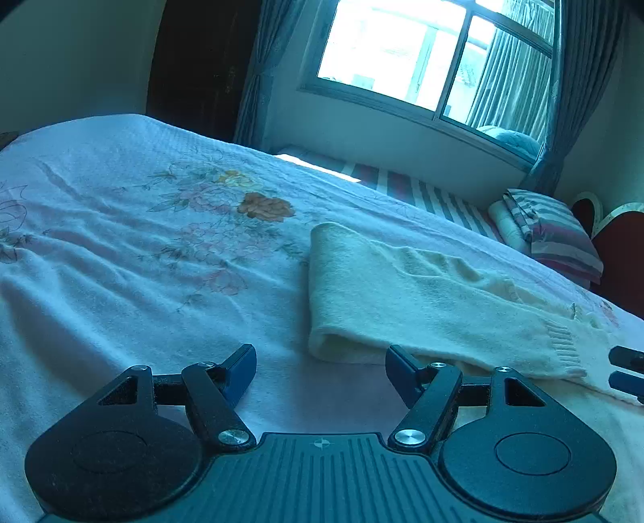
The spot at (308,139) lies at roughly 1.774 m from the camera.
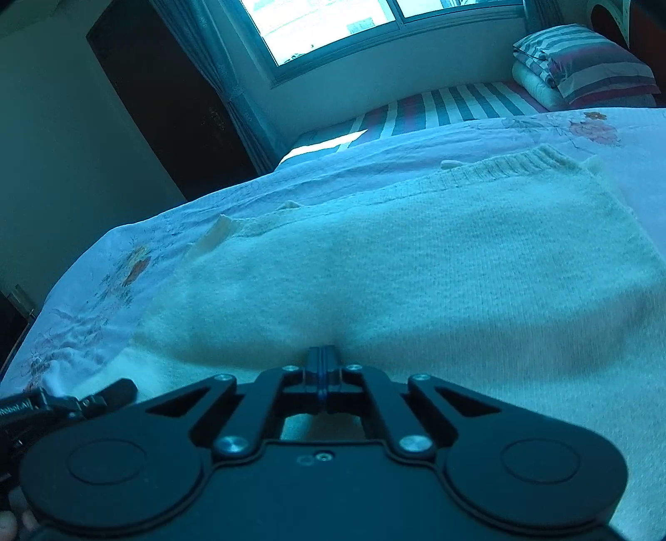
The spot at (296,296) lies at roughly 0.189 m from the camera.
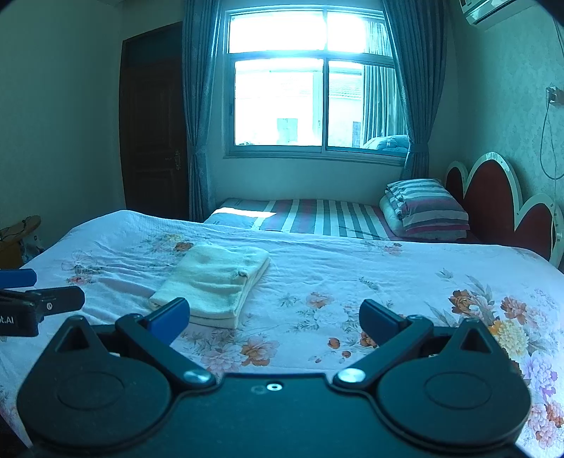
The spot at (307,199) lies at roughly 2.287 m from the camera.
